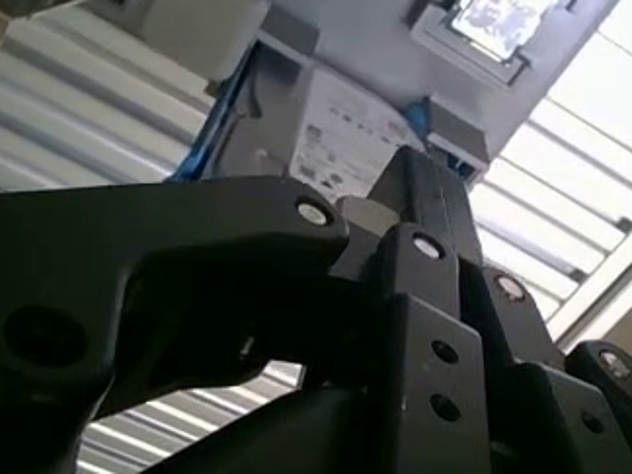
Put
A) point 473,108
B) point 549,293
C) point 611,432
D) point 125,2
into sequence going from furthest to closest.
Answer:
point 549,293 → point 473,108 → point 125,2 → point 611,432

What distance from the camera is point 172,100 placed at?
38.5 cm

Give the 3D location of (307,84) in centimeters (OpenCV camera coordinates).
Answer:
(-0.3, -6.4, 32.7)

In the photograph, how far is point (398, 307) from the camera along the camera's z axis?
0.097m

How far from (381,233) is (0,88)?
31.7cm

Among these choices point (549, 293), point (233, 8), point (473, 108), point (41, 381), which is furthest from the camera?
point (549, 293)

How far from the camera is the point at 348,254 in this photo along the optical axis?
11.7 cm

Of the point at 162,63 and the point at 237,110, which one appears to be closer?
the point at 237,110

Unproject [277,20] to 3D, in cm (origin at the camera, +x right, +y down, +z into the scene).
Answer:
(-1.6, -9.3, 33.3)

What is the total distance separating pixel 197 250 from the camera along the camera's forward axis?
0.094 meters

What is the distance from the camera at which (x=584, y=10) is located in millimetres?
330

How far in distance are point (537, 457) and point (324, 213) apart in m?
0.047

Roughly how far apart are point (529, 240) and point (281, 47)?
0.181 m

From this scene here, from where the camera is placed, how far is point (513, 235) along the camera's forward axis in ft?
1.353

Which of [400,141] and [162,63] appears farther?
[162,63]

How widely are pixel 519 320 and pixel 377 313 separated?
0.088ft

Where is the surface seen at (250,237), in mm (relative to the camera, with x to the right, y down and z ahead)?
(-8, 0, 100)

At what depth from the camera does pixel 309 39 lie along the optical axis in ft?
1.096

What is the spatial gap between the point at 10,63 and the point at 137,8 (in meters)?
0.102

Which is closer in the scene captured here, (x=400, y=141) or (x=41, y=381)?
(x=41, y=381)

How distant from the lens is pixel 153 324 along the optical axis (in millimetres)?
95

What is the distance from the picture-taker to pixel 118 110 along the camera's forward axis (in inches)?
15.40

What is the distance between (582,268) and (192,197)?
359 millimetres
